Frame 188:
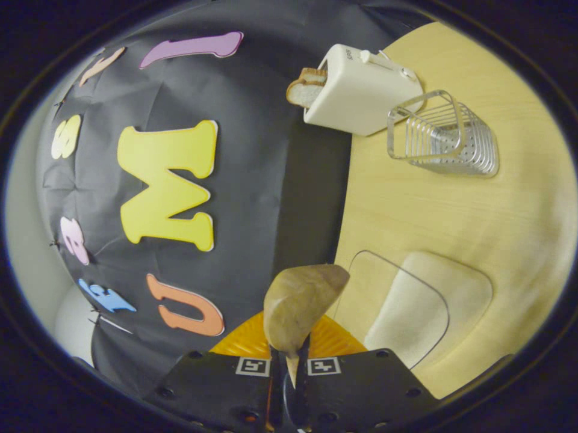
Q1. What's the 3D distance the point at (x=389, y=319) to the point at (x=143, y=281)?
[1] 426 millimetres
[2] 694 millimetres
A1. [2] 694 millimetres

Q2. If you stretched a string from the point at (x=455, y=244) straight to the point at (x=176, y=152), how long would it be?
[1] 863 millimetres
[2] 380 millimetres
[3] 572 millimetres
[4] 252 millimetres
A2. [3] 572 millimetres

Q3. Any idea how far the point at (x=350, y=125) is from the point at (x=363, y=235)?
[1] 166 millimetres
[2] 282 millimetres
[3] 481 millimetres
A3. [2] 282 millimetres

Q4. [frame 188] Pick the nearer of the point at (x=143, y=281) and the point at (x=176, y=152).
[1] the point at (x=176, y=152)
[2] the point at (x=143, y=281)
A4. [1] the point at (x=176, y=152)

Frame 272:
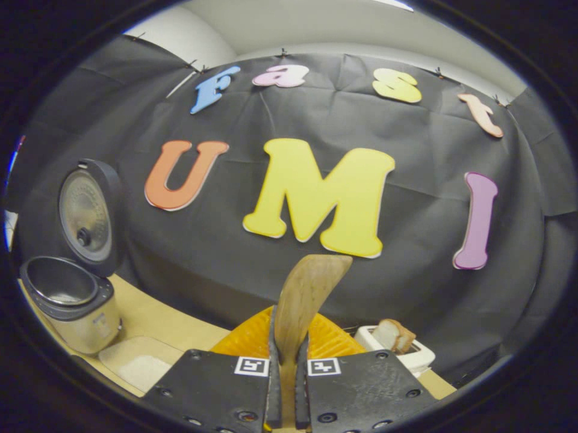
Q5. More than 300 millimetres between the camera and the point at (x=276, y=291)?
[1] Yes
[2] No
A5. [1] Yes

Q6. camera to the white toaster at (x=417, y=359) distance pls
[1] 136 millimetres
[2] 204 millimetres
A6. [2] 204 millimetres

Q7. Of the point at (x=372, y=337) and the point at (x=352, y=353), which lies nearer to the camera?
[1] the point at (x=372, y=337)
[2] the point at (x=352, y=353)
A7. [2] the point at (x=352, y=353)

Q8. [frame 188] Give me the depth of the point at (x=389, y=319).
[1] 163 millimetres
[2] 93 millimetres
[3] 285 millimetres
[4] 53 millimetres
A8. [3] 285 millimetres

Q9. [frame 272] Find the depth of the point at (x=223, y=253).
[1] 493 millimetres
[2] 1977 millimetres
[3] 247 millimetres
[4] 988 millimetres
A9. [1] 493 millimetres

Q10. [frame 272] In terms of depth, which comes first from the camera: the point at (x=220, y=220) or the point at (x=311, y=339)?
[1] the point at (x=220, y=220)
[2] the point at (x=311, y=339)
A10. [2] the point at (x=311, y=339)

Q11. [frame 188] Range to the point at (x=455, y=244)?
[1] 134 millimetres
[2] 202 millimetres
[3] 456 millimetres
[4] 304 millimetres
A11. [2] 202 millimetres

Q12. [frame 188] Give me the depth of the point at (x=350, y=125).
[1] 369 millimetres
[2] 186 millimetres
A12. [1] 369 millimetres

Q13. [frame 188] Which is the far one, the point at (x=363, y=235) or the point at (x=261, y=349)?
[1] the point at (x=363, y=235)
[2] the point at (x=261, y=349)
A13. [1] the point at (x=363, y=235)

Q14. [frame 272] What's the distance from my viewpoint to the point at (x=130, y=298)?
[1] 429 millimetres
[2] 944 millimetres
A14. [1] 429 millimetres

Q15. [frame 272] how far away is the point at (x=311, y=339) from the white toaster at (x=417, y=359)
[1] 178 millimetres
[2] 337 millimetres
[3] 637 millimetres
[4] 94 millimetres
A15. [2] 337 millimetres

